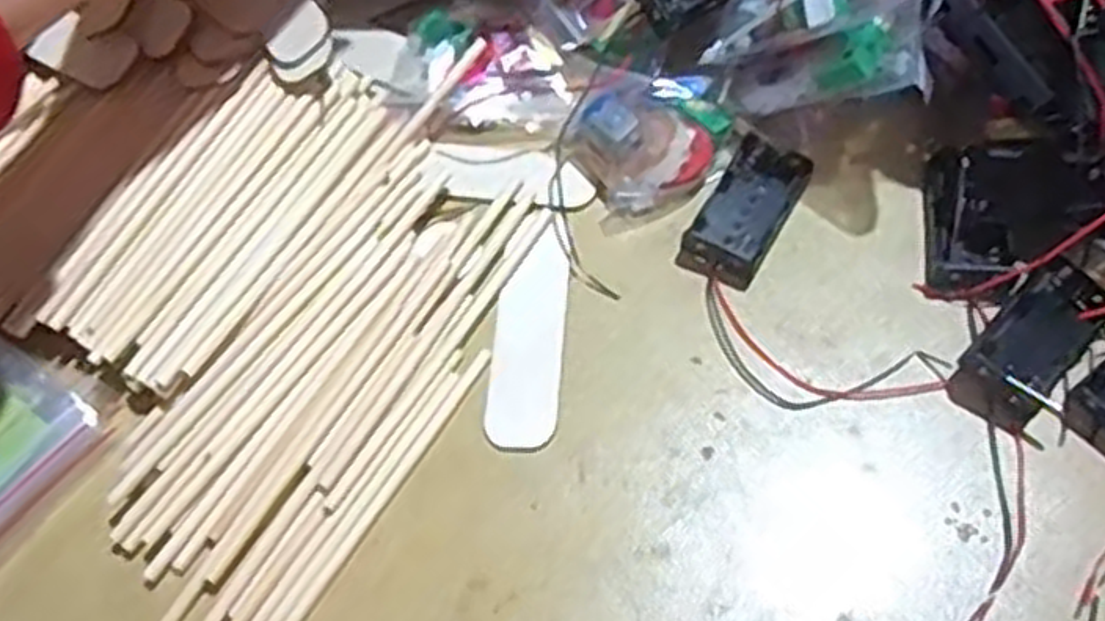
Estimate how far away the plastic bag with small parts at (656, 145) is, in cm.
43.2
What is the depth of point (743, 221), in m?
0.41
